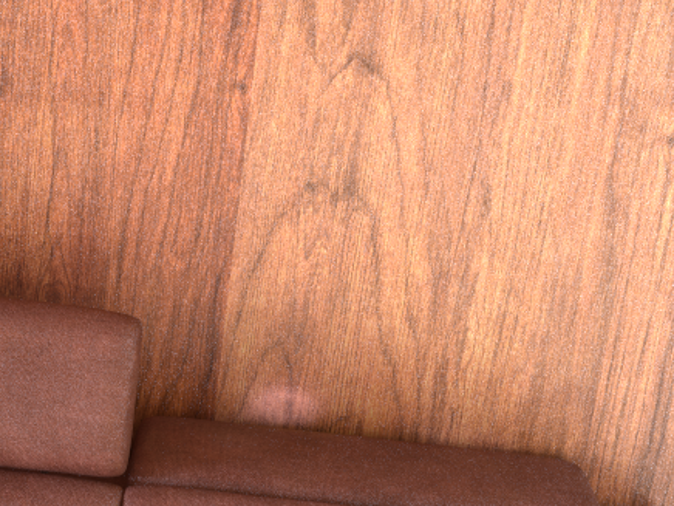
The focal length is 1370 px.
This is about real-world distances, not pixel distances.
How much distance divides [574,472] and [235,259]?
0.56 m

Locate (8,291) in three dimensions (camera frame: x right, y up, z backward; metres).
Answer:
(-0.46, -0.05, -1.90)

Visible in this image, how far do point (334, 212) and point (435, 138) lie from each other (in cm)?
17

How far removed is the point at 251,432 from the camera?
1.90 metres

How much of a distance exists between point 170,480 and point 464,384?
459 millimetres

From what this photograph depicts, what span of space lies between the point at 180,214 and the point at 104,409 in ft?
1.03

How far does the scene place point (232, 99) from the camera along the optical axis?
1.83m

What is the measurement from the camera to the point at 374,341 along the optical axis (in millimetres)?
1941

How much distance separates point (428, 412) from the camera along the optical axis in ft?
6.50

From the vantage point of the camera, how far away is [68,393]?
1.69 meters

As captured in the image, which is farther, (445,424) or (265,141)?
(445,424)

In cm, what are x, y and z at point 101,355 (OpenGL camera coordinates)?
(-29, -13, -170)

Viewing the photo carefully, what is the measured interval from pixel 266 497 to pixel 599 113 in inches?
26.5

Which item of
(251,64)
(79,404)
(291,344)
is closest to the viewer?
(79,404)

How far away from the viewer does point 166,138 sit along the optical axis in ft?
6.03

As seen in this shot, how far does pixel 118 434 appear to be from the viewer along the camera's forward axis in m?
1.71

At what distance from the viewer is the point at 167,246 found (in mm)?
1886

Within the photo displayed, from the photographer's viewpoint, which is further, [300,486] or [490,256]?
[490,256]

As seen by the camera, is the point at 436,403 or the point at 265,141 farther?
the point at 436,403

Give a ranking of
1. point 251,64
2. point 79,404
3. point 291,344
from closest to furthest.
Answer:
1. point 79,404
2. point 251,64
3. point 291,344

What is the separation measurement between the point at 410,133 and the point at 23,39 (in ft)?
1.71

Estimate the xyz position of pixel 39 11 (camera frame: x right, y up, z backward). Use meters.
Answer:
(-0.38, 0.31, -1.78)

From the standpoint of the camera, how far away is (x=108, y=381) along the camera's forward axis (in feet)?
5.57
